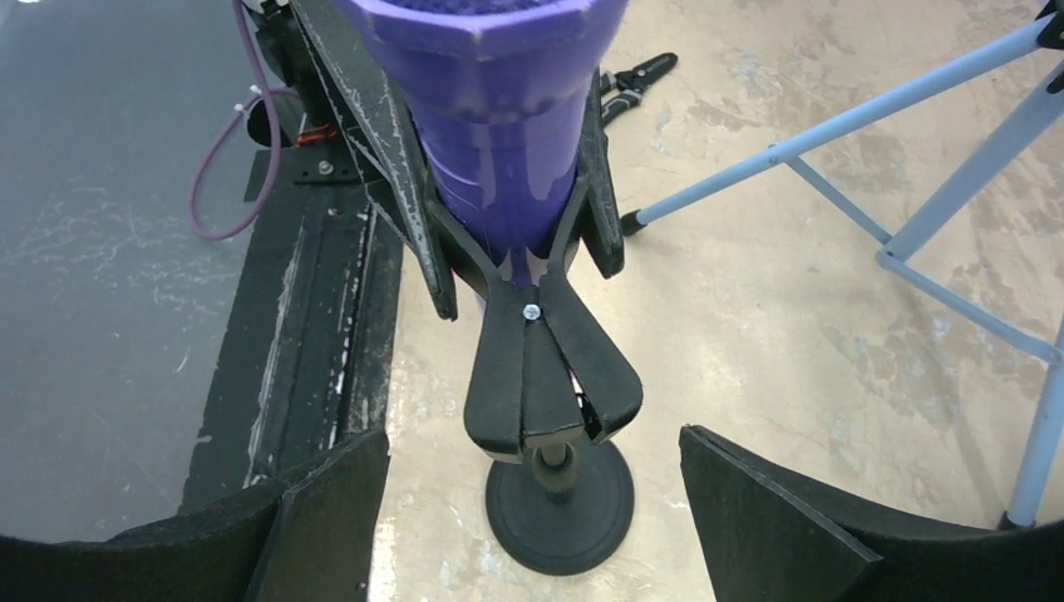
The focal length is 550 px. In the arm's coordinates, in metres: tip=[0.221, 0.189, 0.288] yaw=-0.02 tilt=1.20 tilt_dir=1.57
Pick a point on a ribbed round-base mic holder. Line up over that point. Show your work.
Ribbed round-base mic holder: at (545, 519)
Going straight down, the gripper lands at: (533, 441)
Offset right in the image ~ -0.006 m (as if seen from straight overhead; perspective puts the point's pixel right of the landing spot)
Offset up in the image ~ 0.005 m (as if seen from straight overhead; perspective puts the point's pixel below the landing spot)
Image right, in the arm's axes = (cos(yaw), sin(yaw)) = (cos(-0.02), sin(-0.02)) = (1.000, -0.020)
Image up, in the arm's axes = (-sin(yaw), cos(yaw)) = (0.020, 1.000)
Move = offset right * image right + offset up * image up = -0.006 * (1.000, -0.020) + 0.005 * (0.020, 1.000) = (-0.006, 0.005) m
Goal = tip + move = (0.221, 0.189) + (-0.006, 0.005) = (0.215, 0.194) m
Distance to move = sqrt((-0.006)**2 + 0.005**2) = 0.008 m
Lined up before the move (within 0.02 m)? 0.008 < 0.02, so yes
